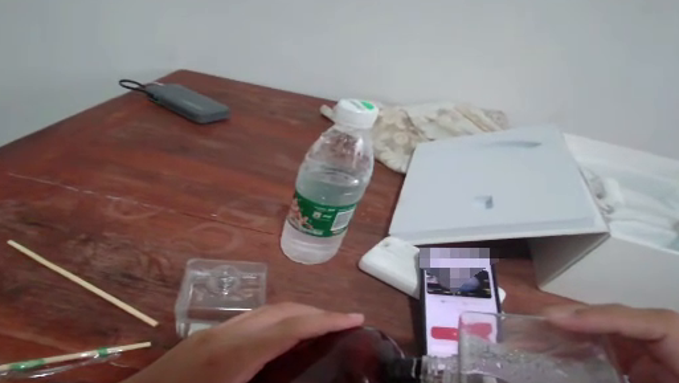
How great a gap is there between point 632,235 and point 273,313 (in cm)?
47.5

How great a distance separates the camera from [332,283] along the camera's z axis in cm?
41.7

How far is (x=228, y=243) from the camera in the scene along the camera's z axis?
0.439 metres

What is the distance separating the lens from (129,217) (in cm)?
44.5

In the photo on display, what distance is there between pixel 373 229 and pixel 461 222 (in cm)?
10.4

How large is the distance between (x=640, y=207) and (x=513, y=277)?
0.228m

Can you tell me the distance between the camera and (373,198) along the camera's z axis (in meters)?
0.578

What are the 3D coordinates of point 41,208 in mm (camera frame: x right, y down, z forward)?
(-322, 25, 425)

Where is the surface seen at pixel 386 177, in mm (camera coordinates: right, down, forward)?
(68, -26, 637)

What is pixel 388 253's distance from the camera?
44.4 centimetres

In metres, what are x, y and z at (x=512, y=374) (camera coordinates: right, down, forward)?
(0.098, 0.138, 0.228)

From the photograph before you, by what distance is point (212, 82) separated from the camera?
2.829ft

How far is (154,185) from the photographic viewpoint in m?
0.505

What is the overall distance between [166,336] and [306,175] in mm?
216

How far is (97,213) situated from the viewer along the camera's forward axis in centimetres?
43.8

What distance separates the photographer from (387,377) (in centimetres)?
22.3
